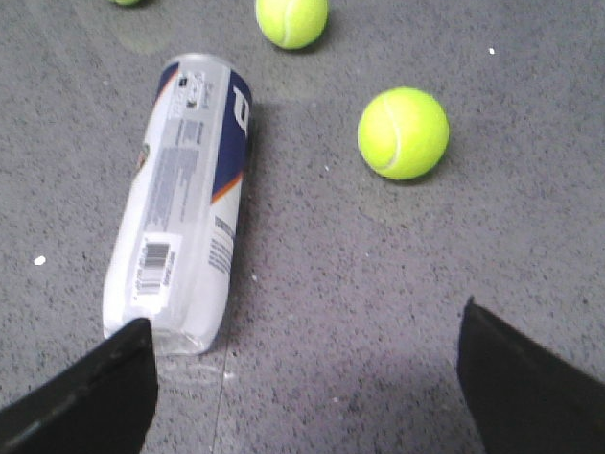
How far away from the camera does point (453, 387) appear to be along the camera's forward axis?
0.968ft

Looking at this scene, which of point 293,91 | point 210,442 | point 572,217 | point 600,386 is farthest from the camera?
point 293,91

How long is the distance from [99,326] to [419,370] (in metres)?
0.217

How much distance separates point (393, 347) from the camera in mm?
309

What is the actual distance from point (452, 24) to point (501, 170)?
18.7cm

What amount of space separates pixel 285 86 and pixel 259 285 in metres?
0.203

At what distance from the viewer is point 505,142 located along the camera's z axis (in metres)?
0.392

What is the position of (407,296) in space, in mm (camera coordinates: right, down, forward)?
(72, 47, 327)

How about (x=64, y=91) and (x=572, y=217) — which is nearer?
(x=572, y=217)

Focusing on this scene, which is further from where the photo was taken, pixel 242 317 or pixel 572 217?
pixel 572 217

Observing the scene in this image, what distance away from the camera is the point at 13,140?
0.426 meters

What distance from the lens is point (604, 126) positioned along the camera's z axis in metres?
0.395

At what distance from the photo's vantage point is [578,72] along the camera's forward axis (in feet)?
1.411

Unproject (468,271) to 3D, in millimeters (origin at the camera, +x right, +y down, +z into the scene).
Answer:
(116, 31, 334)

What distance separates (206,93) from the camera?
0.345 m

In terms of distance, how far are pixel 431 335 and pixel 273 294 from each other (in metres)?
0.109

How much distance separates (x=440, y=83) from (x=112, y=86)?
1.022ft

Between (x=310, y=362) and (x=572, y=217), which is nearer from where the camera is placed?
(x=310, y=362)

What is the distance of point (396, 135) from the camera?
1.091ft

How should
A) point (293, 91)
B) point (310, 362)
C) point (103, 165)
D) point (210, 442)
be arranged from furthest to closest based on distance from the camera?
point (293, 91) > point (103, 165) > point (310, 362) > point (210, 442)

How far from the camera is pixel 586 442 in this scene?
6.8 centimetres

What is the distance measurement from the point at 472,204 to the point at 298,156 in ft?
0.470

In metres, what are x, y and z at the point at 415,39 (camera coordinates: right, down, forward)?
(0.112, -0.185, 0.467)
